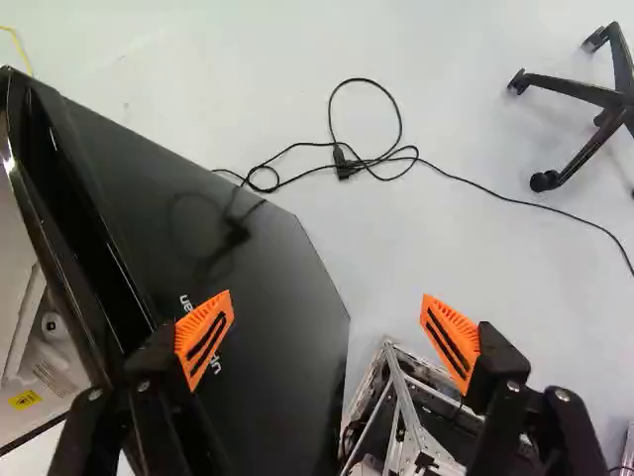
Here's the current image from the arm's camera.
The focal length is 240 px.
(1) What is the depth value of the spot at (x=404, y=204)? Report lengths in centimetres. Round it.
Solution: 91 centimeters from the camera.
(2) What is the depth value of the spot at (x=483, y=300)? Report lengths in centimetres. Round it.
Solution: 88 centimeters from the camera.
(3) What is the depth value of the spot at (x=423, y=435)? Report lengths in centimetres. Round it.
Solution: 39 centimeters from the camera.
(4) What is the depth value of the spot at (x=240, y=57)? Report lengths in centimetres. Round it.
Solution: 100 centimeters from the camera.
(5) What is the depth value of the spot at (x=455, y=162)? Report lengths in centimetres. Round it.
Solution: 89 centimeters from the camera.
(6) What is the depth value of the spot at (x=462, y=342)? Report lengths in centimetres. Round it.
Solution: 13 centimeters from the camera.
